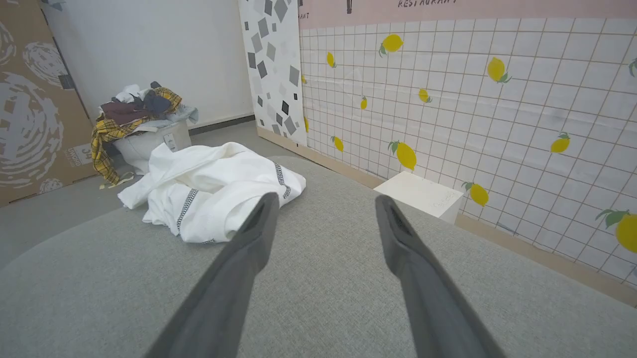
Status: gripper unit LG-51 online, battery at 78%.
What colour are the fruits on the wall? Yellow.
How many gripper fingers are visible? Two.
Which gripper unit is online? The gripper unit online is LG-51.
The spot at (442, 199) vs the spot at (310, 99), which is nearer the lens? Use a full sentence. Comparing the spot at (442, 199) with the spot at (310, 99), the nearer to the camera is the spot at (442, 199).
For the spot at (52, 228) and the spot at (575, 159), whose distance to the camera is larger? Use a full sentence. Of the spot at (52, 228) and the spot at (575, 159), the more remote from the camera is the spot at (52, 228).
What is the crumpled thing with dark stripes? It is a white cloth, possibly a towel.
What's the depth of the garment at (214, 183) in this frame? Roughly is fine. Use a full sentence. From where the picture was taken, the garment at (214, 183) is about 13 inches away.
